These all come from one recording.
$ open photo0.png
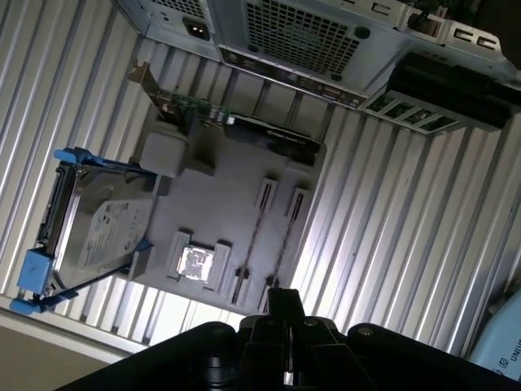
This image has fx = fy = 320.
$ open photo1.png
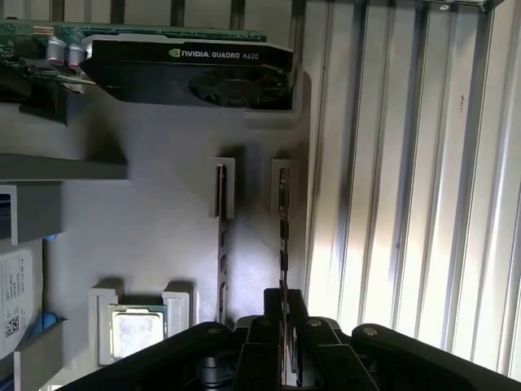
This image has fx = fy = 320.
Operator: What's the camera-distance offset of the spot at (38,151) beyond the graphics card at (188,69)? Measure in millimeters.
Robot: 71mm
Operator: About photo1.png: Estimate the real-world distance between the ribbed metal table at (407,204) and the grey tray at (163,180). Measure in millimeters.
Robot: 159mm
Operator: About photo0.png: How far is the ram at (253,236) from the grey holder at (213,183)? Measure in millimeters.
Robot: 75mm
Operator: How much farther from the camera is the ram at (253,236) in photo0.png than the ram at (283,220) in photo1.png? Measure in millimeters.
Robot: 163mm
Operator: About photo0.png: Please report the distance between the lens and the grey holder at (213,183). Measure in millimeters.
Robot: 364mm
